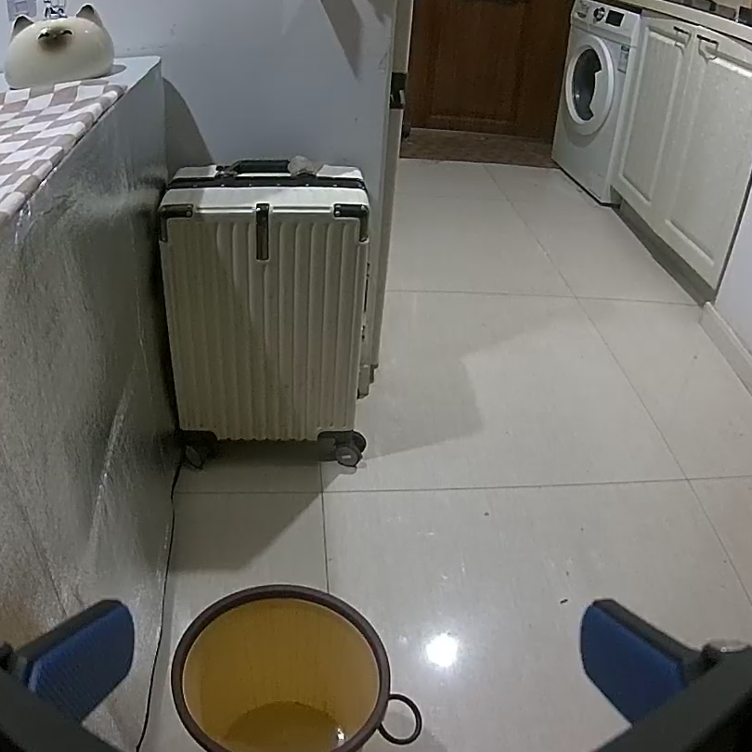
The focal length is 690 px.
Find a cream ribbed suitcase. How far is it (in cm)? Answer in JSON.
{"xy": [263, 244], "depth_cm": 106.9}
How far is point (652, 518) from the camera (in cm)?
131.8
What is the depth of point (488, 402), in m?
1.574
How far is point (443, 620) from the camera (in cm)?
111.9
